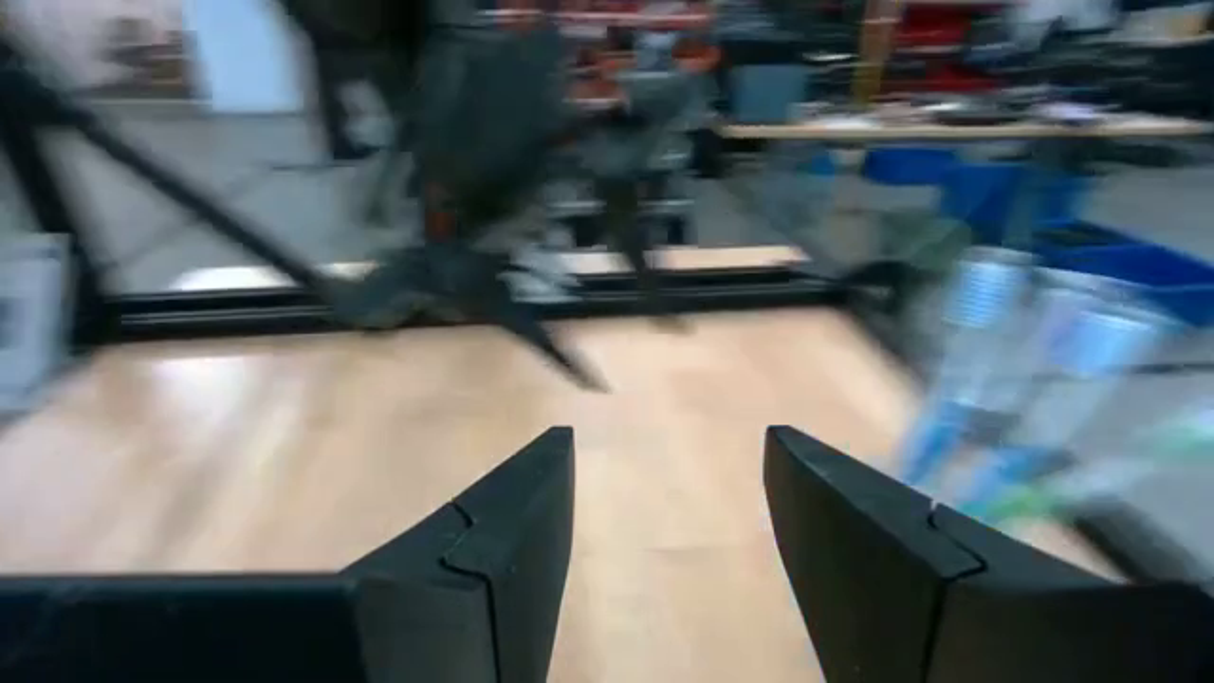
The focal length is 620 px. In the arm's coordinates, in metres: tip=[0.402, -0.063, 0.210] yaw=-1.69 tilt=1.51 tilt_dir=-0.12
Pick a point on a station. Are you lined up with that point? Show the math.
Station: at (1034, 387)
Spot straight below the gripper: below the image
Error right in the image ≈ 0.179 m
Error up in the image ≈ 0.147 m
Image right, in the arm's axes = (cos(yaw), sin(yaw)) = (cos(-1.69), sin(-1.69)) = (-0.119, -0.993)
Image up, in the arm's axes = (-sin(yaw), cos(yaw)) = (0.993, -0.119)
Move = error right × image right + error up × image up = 0.179 × (-0.119, -0.993) + 0.147 × (0.993, -0.119) = (0.125, -0.195) m
New position = tip + move = (0.402, -0.063) + (0.125, -0.195) = (0.527, -0.258) m
Length of the move = √(0.125² + (-0.195)²) = 0.232 m
Lined up (within 0.02 m)? 0.232 ≥ 0.02, so no
